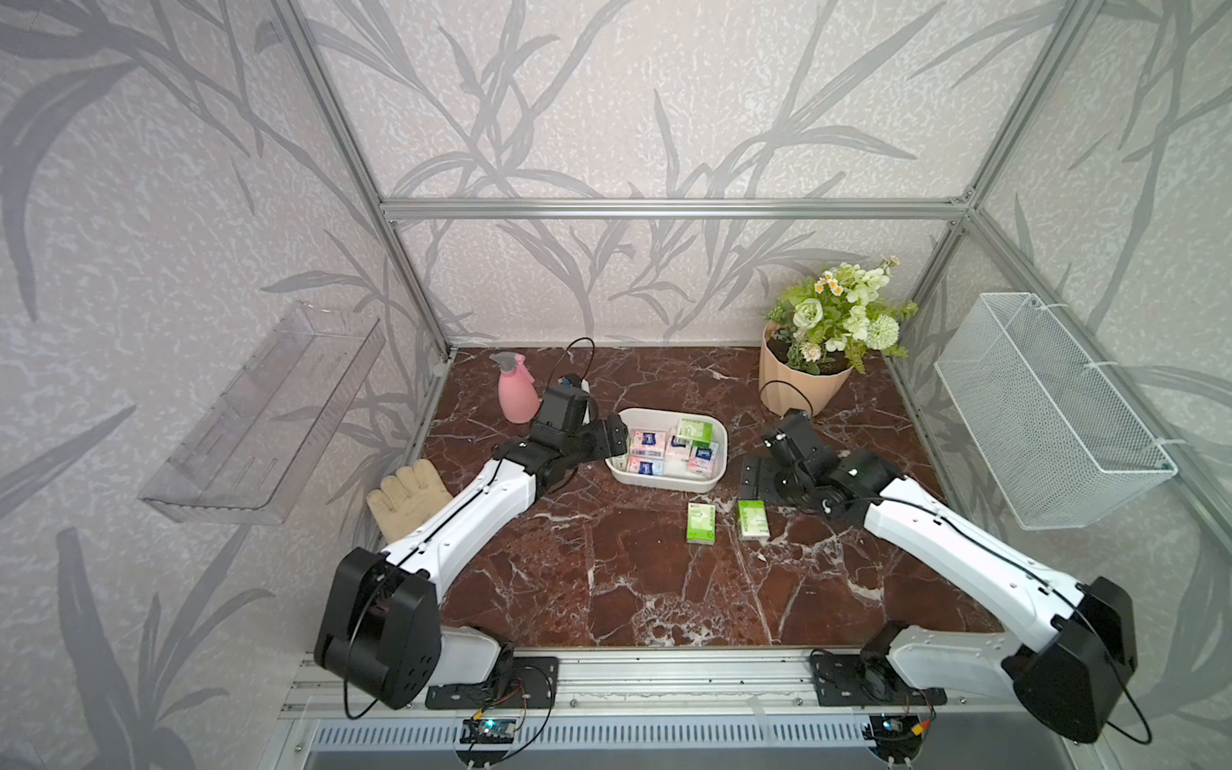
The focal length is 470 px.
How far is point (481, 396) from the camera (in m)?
1.129
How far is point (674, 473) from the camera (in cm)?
98.9
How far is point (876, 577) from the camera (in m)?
0.860
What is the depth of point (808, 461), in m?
0.594
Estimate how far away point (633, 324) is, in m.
1.223
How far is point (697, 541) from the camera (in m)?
0.884
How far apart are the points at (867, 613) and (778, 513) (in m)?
0.223
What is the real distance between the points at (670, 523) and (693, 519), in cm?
5.2
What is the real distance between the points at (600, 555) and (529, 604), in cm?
14.8
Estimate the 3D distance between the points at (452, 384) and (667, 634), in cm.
75.7
